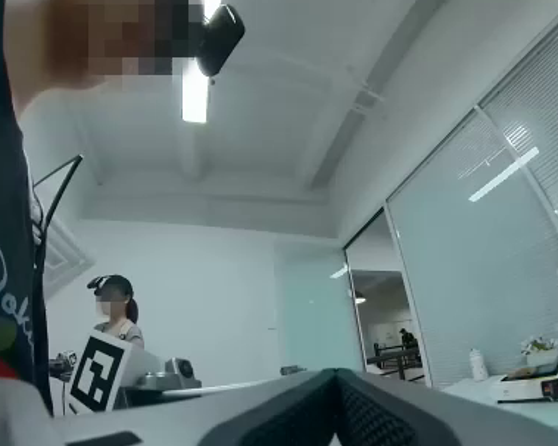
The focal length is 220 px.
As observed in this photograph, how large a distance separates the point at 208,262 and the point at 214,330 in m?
0.70

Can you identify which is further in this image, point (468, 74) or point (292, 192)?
point (292, 192)

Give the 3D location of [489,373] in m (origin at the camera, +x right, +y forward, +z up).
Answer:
(1.113, 0.676, -0.806)

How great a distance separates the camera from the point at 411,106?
169.6 centimetres

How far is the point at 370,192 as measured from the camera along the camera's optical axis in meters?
2.20

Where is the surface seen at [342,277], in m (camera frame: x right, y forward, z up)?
(0.735, 2.480, -0.640)

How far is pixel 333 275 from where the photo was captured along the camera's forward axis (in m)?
2.48

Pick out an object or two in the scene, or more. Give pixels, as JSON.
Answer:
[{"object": "stove", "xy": [548, 386]}]

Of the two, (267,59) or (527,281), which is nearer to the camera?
(527,281)

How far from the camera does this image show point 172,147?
282.4 cm

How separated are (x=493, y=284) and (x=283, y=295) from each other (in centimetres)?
188.8

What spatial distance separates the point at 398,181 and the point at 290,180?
1817 millimetres

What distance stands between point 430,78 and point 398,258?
160.5 centimetres

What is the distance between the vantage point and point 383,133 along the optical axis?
6.853 ft

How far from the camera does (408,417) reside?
0.05 metres

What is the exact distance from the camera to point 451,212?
1189mm

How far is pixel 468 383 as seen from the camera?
2.277ft

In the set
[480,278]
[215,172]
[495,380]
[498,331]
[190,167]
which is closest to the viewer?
[495,380]
